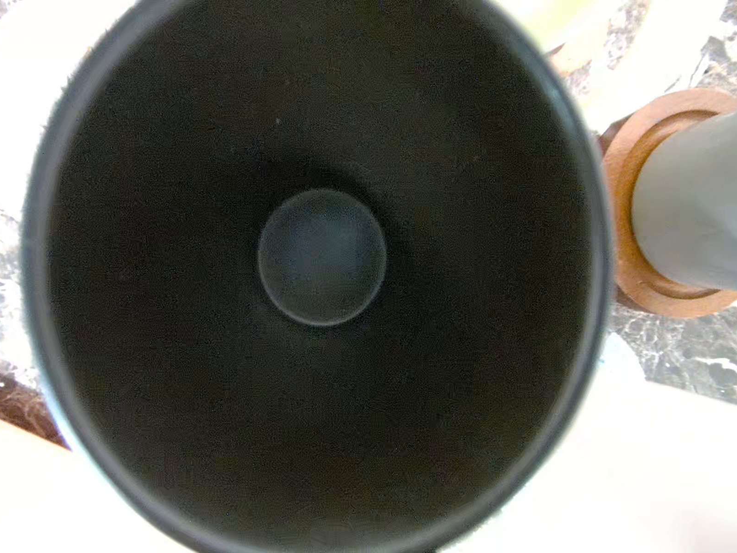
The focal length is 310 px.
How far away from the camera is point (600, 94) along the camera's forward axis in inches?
6.83

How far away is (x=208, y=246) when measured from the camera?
0.086m

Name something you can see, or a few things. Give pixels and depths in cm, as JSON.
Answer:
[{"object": "wooden coaster", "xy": [621, 191], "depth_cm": 16.9}]

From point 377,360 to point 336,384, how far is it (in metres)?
0.016

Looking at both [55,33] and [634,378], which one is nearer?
[55,33]

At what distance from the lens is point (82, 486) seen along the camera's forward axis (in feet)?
0.453

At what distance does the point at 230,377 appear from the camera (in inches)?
3.09

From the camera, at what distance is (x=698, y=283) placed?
0.546ft

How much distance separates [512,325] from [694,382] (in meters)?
0.205

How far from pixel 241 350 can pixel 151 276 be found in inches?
1.39

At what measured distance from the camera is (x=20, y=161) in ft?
0.399

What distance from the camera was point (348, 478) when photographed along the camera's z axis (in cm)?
6.5

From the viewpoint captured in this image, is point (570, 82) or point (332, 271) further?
point (570, 82)

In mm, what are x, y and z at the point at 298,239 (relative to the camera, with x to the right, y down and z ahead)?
(-31, -15, 133)

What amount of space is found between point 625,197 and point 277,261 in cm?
17.6

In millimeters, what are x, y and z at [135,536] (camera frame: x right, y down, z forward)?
(-116, 121, 144)

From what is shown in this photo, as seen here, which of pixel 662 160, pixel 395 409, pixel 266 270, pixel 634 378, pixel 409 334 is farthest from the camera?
pixel 634 378

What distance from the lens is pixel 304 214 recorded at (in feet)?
0.435
